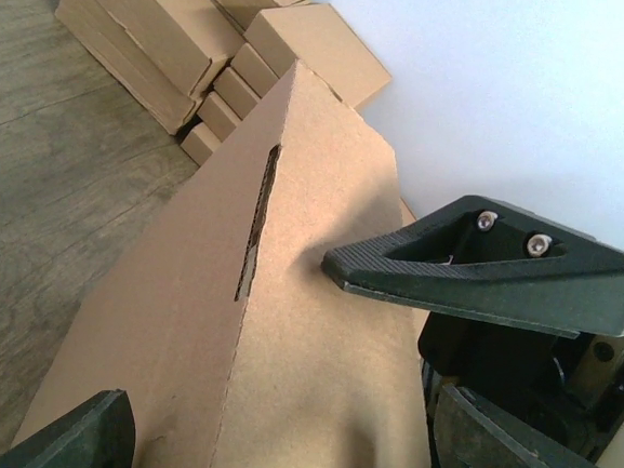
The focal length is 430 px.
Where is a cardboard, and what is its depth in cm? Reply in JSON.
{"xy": [250, 66], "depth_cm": 44.5}
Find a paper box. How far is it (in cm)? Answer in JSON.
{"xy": [233, 89], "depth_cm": 46.5}
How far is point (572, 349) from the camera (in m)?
0.136
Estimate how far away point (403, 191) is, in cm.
67.2
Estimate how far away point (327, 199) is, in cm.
13.7
